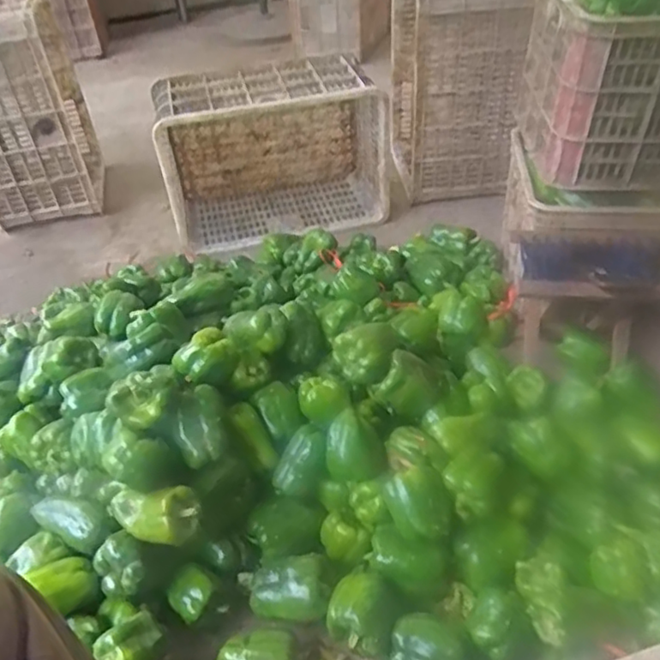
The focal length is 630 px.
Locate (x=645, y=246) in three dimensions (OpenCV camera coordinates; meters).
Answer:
(0.599, -0.159, 1.193)

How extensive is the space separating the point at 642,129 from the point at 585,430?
0.541 m

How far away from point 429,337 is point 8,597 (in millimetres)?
857

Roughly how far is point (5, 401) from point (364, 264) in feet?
2.588

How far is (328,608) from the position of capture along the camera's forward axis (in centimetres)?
84.1

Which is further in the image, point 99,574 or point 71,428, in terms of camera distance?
point 71,428

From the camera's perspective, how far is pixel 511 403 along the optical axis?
1.141 m

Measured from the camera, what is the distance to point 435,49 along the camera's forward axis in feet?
5.359

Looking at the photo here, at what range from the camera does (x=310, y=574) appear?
0.857 metres

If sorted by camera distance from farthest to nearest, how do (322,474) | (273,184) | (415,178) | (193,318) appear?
(273,184) > (415,178) > (193,318) > (322,474)

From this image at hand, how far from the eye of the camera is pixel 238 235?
70.97 inches

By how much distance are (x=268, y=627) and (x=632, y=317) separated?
37.26 inches

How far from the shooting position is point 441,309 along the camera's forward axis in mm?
1330

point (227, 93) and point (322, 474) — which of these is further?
point (227, 93)

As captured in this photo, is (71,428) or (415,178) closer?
(71,428)

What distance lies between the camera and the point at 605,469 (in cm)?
97.7

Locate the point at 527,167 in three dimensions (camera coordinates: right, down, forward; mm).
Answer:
(424, -349, 1347)

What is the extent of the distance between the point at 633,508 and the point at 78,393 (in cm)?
88.6

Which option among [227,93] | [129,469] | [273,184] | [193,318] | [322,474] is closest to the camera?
[129,469]

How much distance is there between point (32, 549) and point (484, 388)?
0.777 m

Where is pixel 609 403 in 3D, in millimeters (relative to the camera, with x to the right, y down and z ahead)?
(492, 129, 1105)

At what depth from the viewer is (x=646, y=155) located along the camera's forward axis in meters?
1.144

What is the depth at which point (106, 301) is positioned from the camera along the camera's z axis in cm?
122.4
